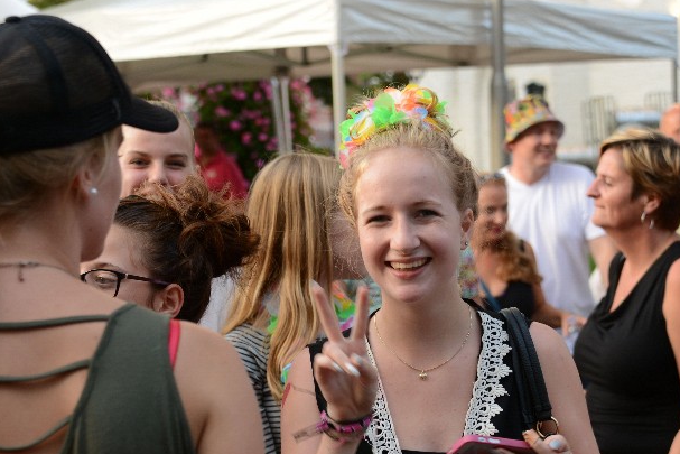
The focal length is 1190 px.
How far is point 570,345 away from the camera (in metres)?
5.72

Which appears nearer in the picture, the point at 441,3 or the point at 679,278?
the point at 679,278

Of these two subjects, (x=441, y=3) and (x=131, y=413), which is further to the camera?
(x=441, y=3)

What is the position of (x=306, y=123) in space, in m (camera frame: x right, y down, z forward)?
(-0.38, -1.18, 13.71)

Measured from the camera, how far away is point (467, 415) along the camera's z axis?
2.39m

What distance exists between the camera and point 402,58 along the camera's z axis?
11.3 meters

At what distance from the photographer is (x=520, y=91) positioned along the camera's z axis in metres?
24.3

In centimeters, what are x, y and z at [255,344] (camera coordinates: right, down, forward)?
(-21, 30, 303)

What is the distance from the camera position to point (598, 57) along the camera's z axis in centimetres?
1032

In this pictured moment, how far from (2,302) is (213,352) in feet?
0.92

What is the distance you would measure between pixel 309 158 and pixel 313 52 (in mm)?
7813

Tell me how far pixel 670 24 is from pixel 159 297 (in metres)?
8.43

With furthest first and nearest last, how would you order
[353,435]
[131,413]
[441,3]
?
[441,3]
[353,435]
[131,413]

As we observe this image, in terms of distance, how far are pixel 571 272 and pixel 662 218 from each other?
2.55m

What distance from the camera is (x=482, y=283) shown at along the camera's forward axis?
18.1 ft

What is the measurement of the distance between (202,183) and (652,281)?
61.2 inches

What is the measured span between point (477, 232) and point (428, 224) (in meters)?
3.25

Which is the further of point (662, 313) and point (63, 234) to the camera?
point (662, 313)

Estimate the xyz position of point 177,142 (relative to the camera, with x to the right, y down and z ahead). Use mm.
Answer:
(-520, -268, 3851)

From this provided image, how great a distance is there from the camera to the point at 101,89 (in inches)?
64.5

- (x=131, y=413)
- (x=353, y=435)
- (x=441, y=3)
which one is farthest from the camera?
(x=441, y=3)

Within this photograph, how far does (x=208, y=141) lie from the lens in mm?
9463

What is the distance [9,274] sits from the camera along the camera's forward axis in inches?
62.9
